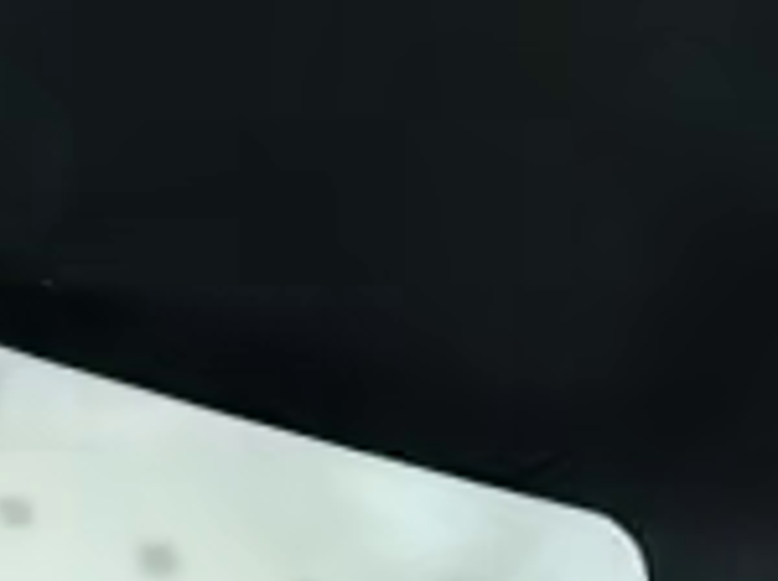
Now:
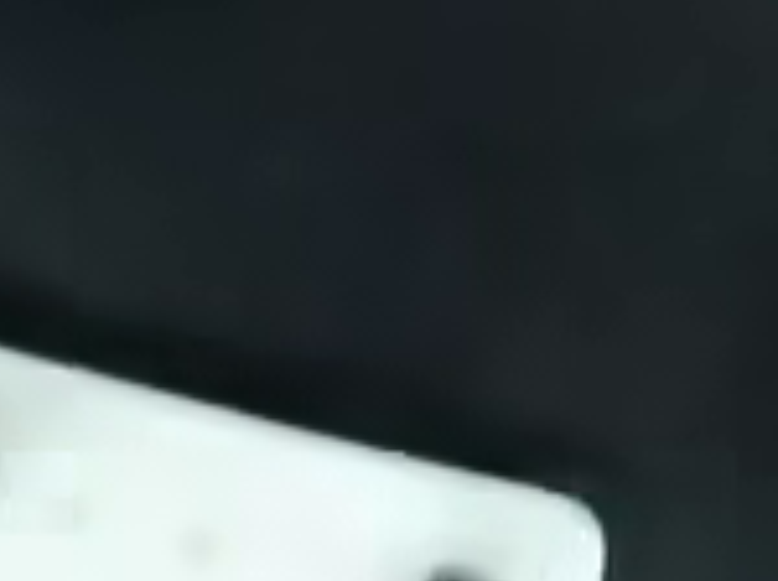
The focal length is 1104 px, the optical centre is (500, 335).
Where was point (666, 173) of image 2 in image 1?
[700, 146]
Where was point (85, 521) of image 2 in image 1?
[33, 524]
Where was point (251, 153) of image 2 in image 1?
[233, 116]
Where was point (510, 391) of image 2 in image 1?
[521, 388]
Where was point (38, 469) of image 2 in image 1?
out of view
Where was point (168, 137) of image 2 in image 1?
[141, 98]
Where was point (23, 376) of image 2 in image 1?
out of view
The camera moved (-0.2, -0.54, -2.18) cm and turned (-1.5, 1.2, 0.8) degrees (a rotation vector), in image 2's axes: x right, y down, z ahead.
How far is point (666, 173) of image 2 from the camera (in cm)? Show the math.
Same point in image 1: (700, 146)
Lens distortion: small
Corrected for the turn = (700, 146) rotated by (1.5, -1.2, -0.8) degrees = (674, 114)
Shift in y = 114 - 173 = -59 px
Pixels from centre = 114 - 335 = -221 px
Depth = (focal length * move down - pixels from centre * move ahead) / shift = (1104 * (-0.54) - (-221) * (-2.18)) / (-59) = (-596.16 - 481.78) / (-59) = -1077.94 / (-59) = 18.3 cm
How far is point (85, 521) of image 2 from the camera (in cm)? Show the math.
Same point in image 1: (33, 524)
Lens distortion: too large to triangulate
Depth by eye ~ 15.6 cm
